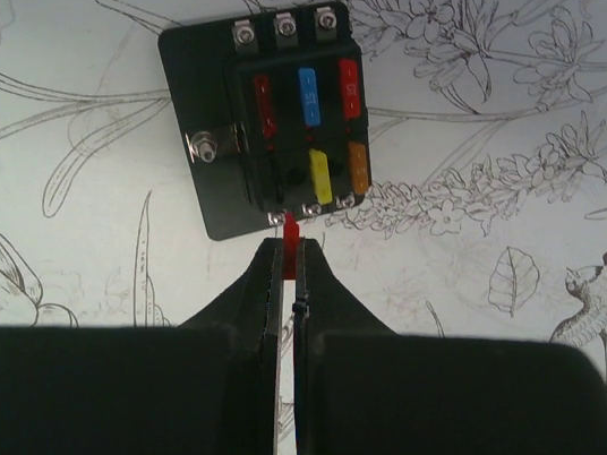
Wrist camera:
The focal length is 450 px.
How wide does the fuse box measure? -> 6.9 centimeters
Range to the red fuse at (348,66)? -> 14.9 centimeters
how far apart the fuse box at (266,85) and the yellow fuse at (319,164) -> 3.4 centimeters
